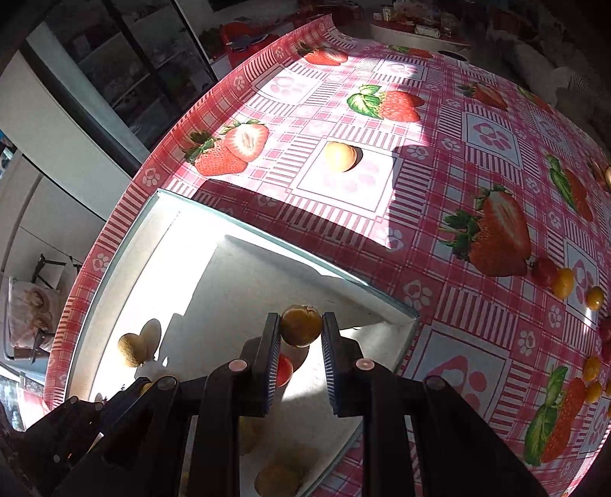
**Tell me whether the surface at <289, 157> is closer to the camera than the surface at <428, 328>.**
no

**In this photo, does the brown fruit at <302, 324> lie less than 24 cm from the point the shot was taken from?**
yes

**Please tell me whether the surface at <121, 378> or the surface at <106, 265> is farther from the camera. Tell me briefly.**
The surface at <106, 265> is the farther one.

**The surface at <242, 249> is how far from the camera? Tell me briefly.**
The depth is 16.2 cm.

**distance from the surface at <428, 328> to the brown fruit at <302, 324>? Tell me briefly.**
About 7.7 cm apart.

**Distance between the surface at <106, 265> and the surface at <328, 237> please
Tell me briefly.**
Around 20.3 cm, point to point.

